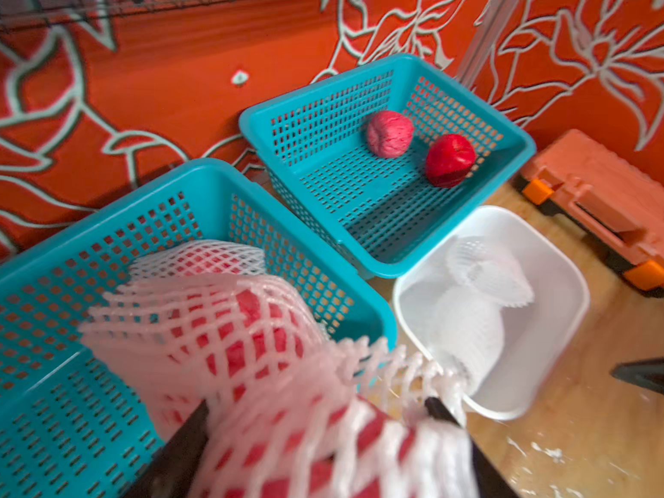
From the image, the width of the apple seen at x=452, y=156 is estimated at 6.9 cm.
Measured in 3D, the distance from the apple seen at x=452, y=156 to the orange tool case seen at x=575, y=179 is 21.4 cm.
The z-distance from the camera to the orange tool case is 47.0 cm.
